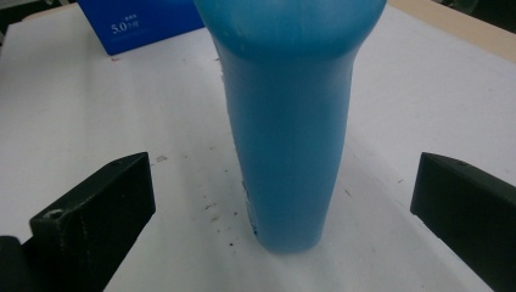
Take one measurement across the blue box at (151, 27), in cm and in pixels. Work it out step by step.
True size: about 12.9 cm
Endpoints: (93, 27), (201, 27)
Size in pixels = 201 - 93 = 108 px
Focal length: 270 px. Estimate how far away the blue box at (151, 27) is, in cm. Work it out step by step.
Distance = focal length * true size / size in pixels = 270 * 12.9 / 108 = 32.2 cm
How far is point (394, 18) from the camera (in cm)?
33.6
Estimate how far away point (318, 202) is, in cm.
12.4
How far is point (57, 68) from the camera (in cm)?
33.0
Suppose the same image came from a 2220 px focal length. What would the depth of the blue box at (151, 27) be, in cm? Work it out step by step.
Distance = focal length * true size / size in pixels = 2220 * 12.9 / 108 = 265.2 cm
